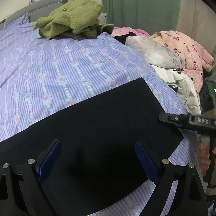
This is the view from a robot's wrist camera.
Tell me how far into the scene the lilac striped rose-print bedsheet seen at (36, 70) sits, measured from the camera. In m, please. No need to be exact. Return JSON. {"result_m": 0.25}
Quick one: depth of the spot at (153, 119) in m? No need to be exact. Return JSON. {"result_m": 0.21}
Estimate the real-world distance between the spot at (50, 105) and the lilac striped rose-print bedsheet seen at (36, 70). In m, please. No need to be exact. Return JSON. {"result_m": 0.16}
